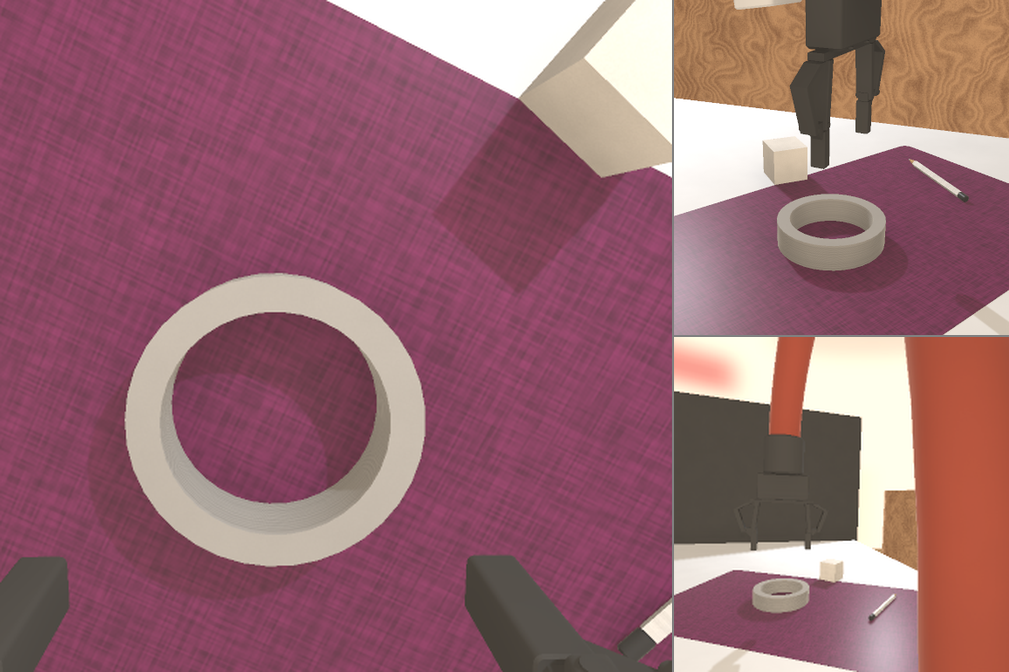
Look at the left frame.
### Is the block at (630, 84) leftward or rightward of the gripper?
right

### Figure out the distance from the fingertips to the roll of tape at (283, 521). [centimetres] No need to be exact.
8 cm

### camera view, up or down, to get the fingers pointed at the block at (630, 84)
up

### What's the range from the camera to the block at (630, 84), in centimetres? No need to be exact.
15 cm

